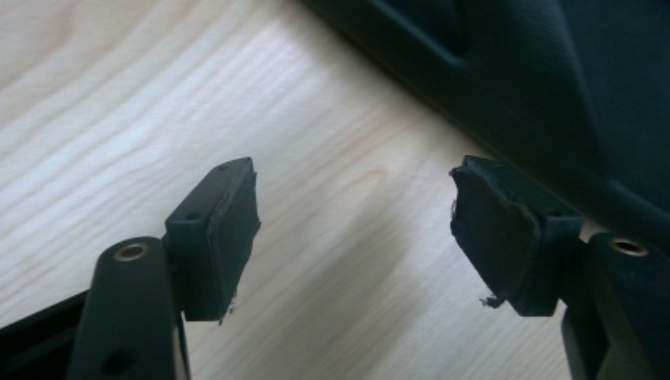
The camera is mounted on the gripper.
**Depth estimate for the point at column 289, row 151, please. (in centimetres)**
13

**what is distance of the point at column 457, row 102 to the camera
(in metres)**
0.12

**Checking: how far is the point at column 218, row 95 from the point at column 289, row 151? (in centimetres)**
4

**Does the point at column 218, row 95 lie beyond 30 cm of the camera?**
Nope

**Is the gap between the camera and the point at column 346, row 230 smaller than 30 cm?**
Yep

